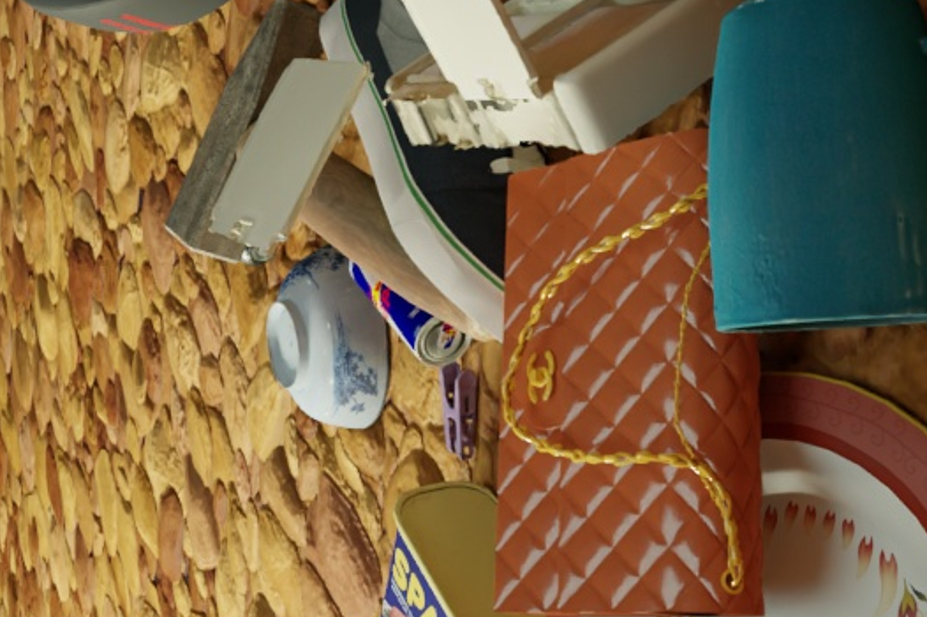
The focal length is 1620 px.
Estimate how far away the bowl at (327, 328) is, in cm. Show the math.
Endpoints: (327, 247), (327, 425)
Physical size ≈ 10.6 cm
Size in pixels = 425 − 247 = 178 px
Depth = focal length × physical size / size in pixels = 1620 × 10.6 / 178 = 96.5 cm
